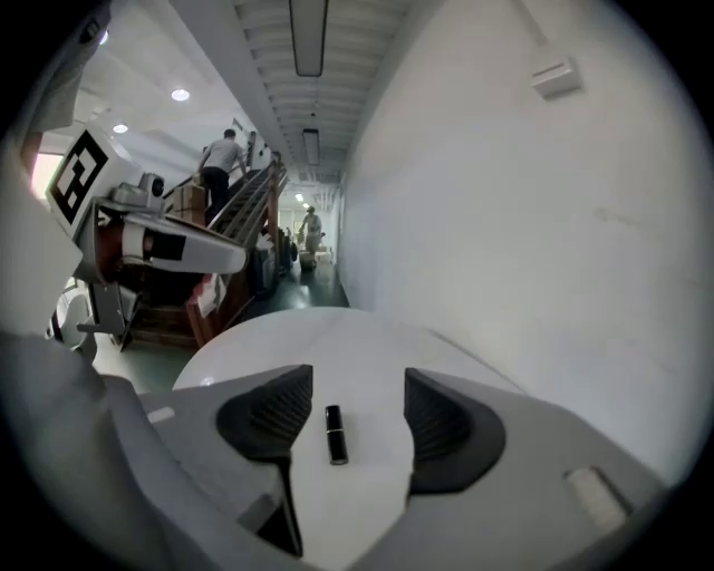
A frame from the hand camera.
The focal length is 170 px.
How much distance lies between point <475, 352> and point <276, 189>, point to point?
[a] 120.3 inches [b] 54.8 inches

a

Estimate how far from the lens point <421, 396> is.
[a] 0.9 inches [b] 1.6 inches [c] 2.8 inches

c

Depth check: is point <276, 189> in front of point <480, 281> from the camera's point of view?
[a] No [b] Yes

a

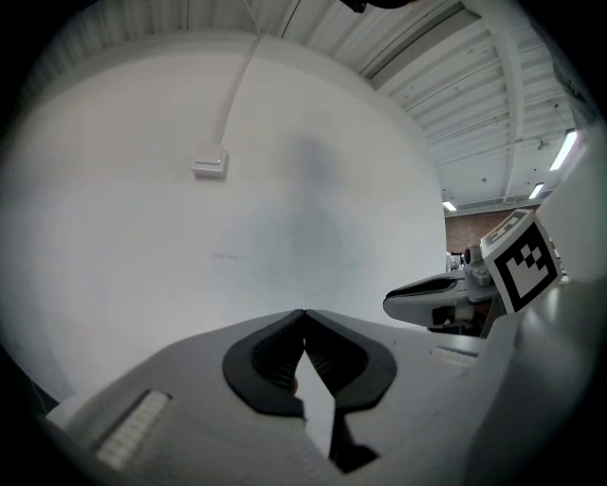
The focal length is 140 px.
How much distance lies between point <242, 227> and point <339, 140>, point to point?
[a] 12.7 inches [b] 22.0 inches

b

Estimate how far from the lens point <339, 140> is.
[a] 11.8 inches [b] 21.7 inches

b

Depth check: is point <242, 227> in front of point <355, 219> from the camera's point of view?
[a] No [b] Yes

b

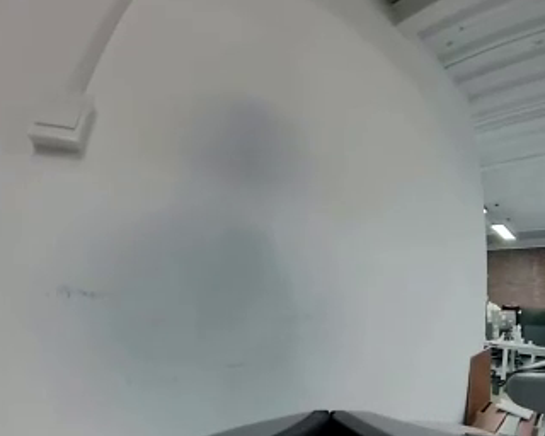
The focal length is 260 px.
How much distance lies between point <220, 111> and point <223, 278>, point to point?
[a] 7.6 inches [b] 13.6 inches

b

Estimate how far from the lens point <452, 68> is.
[a] 109.0 inches [b] 59.5 inches

b

Depth check: is point <223, 278> in front of point <501, 343> from the camera's point of view?
[a] Yes [b] No

a

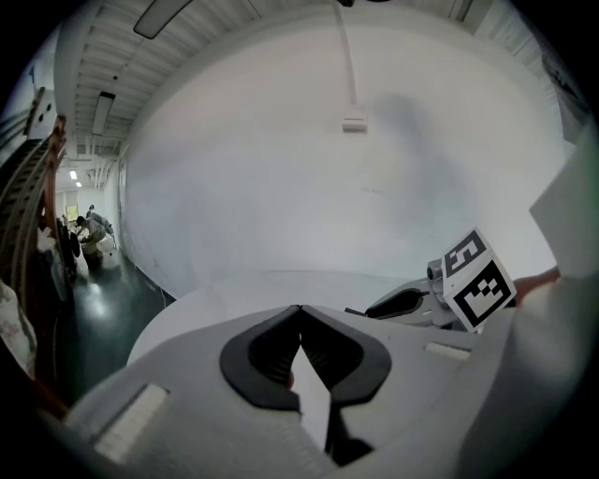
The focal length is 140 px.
How much distance lies between point <410, 259> and point <355, 271>, point to point?
[a] 8.7 inches [b] 4.4 inches

a

Estimate how far from the lens point <231, 197> is.
[a] 35.0 inches [b] 17.4 inches [c] 24.7 inches [d] 12.2 inches

c

Depth check: is point <171, 207> in front of point <264, 301> from the camera's point of view?
[a] No [b] Yes

a

